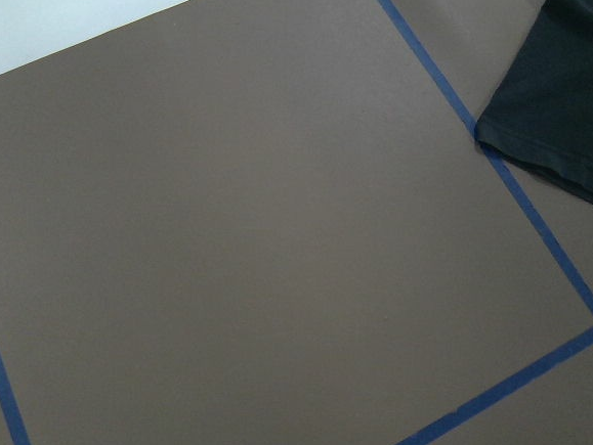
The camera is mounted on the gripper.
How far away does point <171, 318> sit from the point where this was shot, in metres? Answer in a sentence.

The depth of point <171, 318> is 0.345 m.

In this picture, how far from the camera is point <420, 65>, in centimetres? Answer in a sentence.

The depth of point <420, 65> is 41.4 cm.

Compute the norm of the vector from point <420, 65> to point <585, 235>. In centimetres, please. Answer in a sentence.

distance from point <420, 65> to point <585, 235> is roughly 19.2 cm

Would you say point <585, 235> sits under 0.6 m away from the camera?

Yes

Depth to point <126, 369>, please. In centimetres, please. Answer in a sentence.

From the lens, point <126, 369> is about 33.4 cm away.

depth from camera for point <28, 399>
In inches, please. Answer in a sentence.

Along the camera's viewing axis, point <28, 399> is 12.8 in out.

